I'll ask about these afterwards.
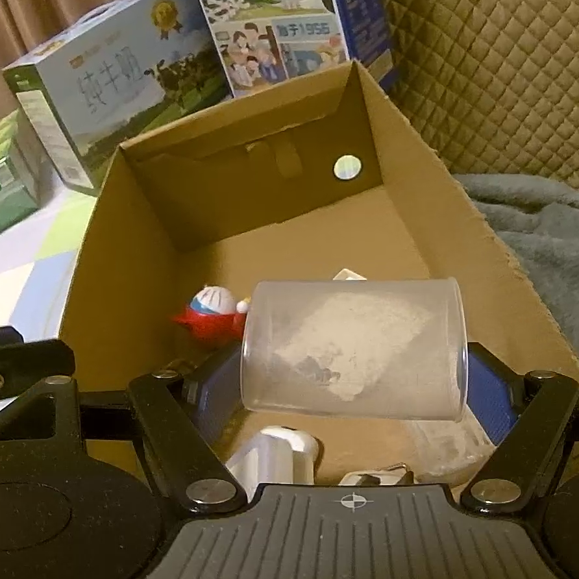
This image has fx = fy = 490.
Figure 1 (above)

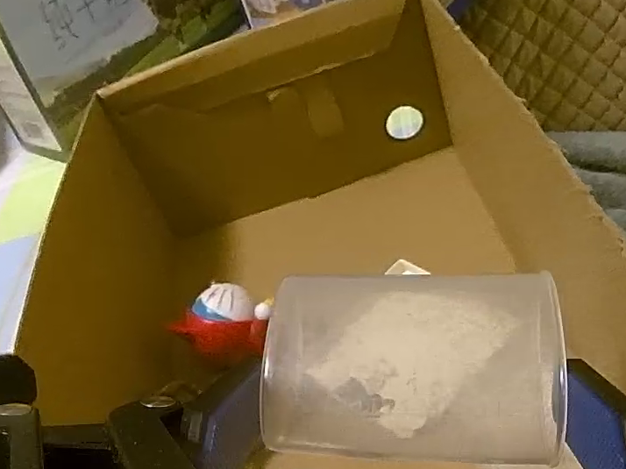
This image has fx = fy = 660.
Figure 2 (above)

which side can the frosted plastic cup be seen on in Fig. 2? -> right
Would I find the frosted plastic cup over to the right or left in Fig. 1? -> right
